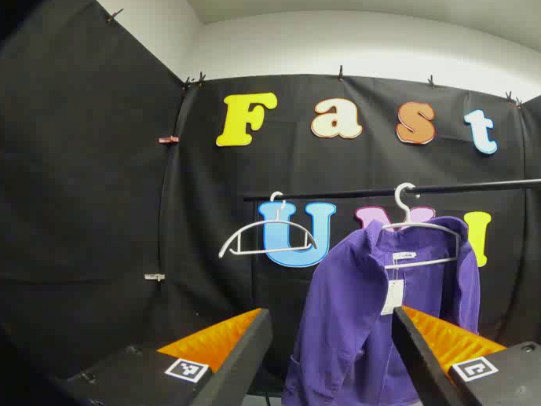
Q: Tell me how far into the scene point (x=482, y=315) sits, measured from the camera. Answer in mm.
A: approx. 810 mm
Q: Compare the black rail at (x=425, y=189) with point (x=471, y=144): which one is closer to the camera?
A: the black rail at (x=425, y=189)
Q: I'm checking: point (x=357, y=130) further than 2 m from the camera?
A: no
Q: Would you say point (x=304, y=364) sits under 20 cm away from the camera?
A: no
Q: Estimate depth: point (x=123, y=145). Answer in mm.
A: approx. 890 mm
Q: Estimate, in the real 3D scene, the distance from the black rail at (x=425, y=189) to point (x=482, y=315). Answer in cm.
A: approx. 106.9 cm
